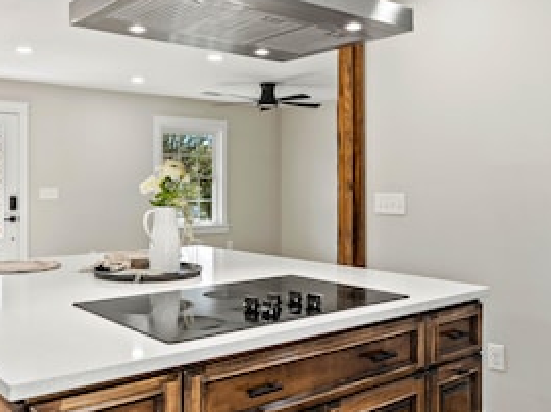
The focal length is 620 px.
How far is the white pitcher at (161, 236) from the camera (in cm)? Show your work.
Edges: (160, 206), (163, 274)
Actual size ≈ 26.7 cm
Size in pixels = √((163 − 160)² + (274 − 206)²) = 68 px
Distance from the camera = focal length × actual size ÷ size in pixels = 620 × 26.7 ÷ 68 = 243.4 cm
